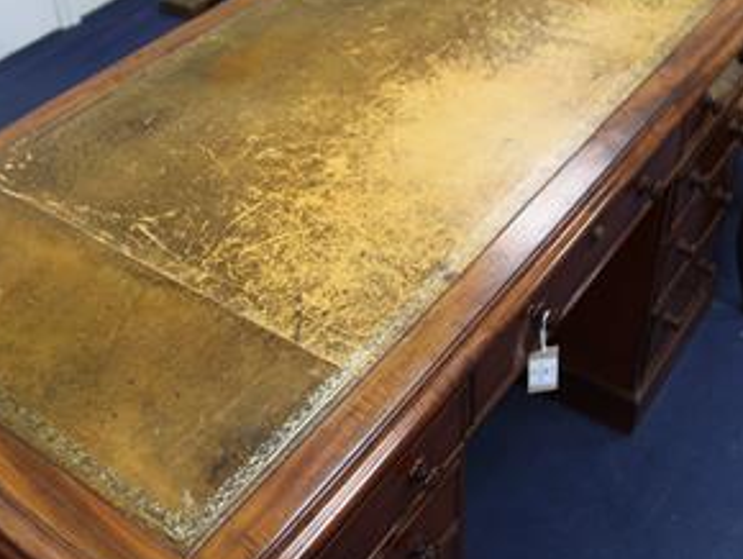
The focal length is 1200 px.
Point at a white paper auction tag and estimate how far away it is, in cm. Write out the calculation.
Location: (544, 360)
Edges: (541, 391), (547, 308)
Size in pixels = √((547 - 541)² + (391 - 308)²) = 83 px
Physical size ≈ 9.9 cm
Depth = focal length × physical size / size in pixels = 1200 × 9.9 / 83 = 143.1 cm
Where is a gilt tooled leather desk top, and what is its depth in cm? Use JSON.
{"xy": [262, 206], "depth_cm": 138.8}
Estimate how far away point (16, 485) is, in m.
1.137
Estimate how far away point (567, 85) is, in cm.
154.3
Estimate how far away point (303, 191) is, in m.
1.404
